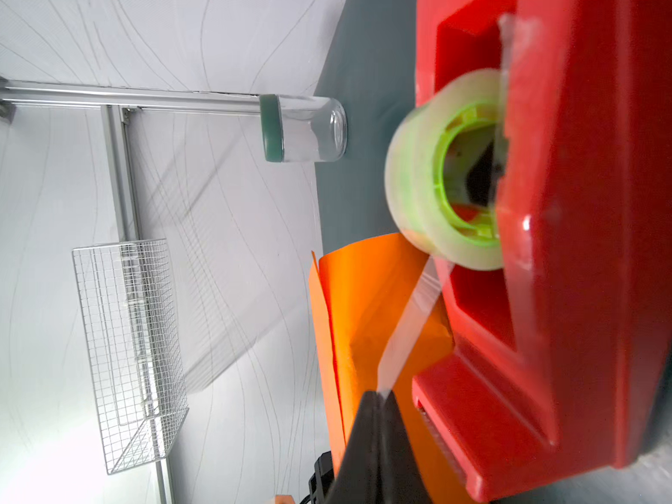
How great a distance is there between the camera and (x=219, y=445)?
0.752 metres

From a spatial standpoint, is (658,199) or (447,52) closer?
(658,199)

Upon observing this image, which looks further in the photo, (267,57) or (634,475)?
(267,57)

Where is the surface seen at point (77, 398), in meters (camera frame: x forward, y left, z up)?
(0.680, 0.519, -0.278)

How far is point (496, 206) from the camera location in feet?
0.202

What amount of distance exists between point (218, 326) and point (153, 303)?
138 mm

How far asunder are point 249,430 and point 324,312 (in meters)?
0.691

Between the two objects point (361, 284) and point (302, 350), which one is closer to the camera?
point (361, 284)

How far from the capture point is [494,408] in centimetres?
9.4

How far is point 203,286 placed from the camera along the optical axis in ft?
2.346

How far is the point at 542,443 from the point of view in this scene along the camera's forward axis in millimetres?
82

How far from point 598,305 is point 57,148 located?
2.807ft

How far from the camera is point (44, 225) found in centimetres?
64.5

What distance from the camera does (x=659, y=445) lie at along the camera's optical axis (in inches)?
3.34

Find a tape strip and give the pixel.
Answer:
(407, 332)

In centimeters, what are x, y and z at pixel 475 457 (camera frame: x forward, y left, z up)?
(8.4, -4.3, -5.8)

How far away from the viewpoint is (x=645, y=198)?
0.054 meters

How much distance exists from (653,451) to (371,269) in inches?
5.68
